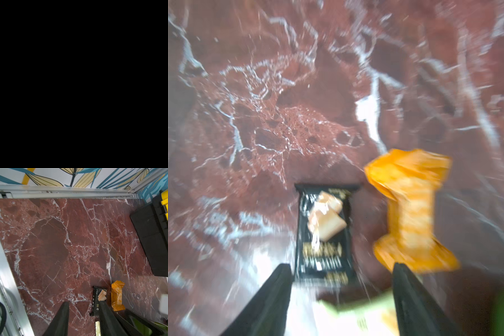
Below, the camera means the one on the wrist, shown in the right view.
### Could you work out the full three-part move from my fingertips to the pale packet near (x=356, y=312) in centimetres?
right by 1.0 centimetres, then down by 6.3 centimetres, then forward by 1.6 centimetres

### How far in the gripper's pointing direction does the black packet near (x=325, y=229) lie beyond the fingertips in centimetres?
4.6 centimetres

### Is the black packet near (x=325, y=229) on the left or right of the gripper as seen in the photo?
left

